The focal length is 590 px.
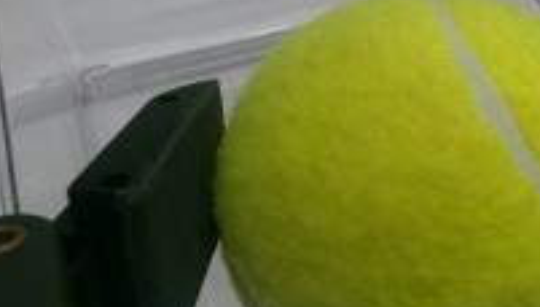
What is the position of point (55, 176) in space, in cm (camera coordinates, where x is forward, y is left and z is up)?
(23.8, 7.9, -0.9)

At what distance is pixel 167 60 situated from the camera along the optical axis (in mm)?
265

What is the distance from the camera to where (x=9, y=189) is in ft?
0.478

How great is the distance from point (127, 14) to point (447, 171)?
8.93 inches

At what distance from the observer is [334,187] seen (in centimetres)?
8.1

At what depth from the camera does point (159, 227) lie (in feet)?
0.272

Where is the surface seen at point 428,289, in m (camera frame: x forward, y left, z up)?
(0.076, -0.021, -0.018)

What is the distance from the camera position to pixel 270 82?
0.095 meters

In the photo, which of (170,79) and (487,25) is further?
(170,79)

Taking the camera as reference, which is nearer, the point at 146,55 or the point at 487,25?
the point at 487,25

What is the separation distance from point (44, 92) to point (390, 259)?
214 mm

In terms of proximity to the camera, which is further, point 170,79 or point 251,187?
point 170,79

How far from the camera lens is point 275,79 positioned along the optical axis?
0.307ft

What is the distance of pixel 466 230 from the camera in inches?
2.94

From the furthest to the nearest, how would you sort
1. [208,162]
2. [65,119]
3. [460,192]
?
[65,119] → [208,162] → [460,192]

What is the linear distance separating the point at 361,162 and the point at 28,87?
8.42 inches

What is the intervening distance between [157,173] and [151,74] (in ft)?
0.610

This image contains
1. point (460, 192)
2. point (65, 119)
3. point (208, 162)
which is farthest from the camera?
point (65, 119)

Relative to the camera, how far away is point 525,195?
0.244 feet

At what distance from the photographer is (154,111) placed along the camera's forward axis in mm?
100

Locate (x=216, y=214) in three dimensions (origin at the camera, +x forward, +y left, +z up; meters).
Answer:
(0.103, 0.009, -0.010)

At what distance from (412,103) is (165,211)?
37 mm
